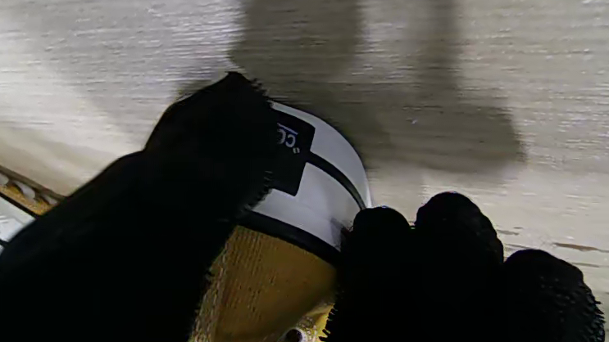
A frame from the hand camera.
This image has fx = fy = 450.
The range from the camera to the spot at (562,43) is 7.4 cm.
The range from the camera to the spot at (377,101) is 10.4 cm.
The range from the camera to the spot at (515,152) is 11.1 cm.
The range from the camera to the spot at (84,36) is 10.8 cm.
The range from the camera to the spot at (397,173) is 13.9 cm.
